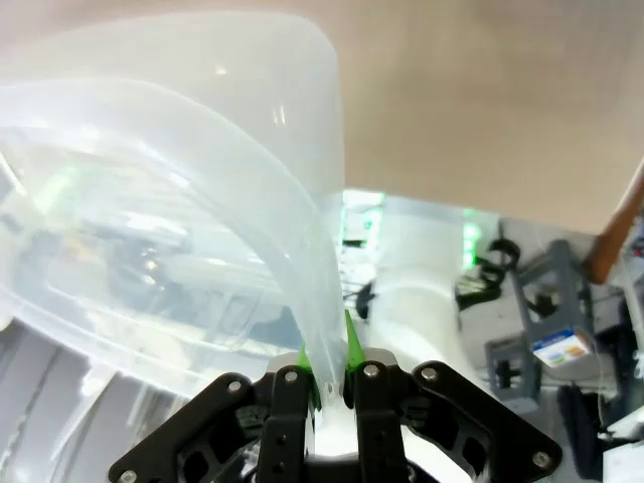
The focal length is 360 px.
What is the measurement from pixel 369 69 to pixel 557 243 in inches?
62.36

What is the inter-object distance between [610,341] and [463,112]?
7.751 feet

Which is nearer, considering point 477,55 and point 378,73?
point 477,55

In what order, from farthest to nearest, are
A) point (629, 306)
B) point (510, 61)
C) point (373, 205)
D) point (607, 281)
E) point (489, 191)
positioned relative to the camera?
point (607, 281), point (629, 306), point (373, 205), point (489, 191), point (510, 61)

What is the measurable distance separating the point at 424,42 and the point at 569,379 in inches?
98.65

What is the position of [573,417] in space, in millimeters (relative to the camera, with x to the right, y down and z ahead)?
(1557, 1036, 1720)

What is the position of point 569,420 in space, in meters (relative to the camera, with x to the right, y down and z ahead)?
(1.545, 1.064, 1.741)

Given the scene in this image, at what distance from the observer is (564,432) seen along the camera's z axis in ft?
5.759

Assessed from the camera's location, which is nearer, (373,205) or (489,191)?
(489,191)

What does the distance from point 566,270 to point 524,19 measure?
4.844 feet

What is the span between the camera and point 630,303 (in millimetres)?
1174

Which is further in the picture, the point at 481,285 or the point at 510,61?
the point at 481,285

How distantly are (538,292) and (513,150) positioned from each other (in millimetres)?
1528

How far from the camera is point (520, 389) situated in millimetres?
1835

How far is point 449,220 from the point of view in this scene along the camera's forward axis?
494mm

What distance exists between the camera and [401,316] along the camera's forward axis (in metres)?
0.399

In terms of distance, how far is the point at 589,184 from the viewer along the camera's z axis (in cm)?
29.5

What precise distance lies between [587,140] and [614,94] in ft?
0.179

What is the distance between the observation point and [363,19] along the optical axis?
244mm

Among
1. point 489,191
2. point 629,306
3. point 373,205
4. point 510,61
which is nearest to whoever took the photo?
point 510,61

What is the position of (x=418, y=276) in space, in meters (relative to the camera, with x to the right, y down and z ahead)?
(0.115, 0.031, 0.427)

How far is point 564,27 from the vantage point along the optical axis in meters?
0.199

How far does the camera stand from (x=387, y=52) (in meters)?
0.262
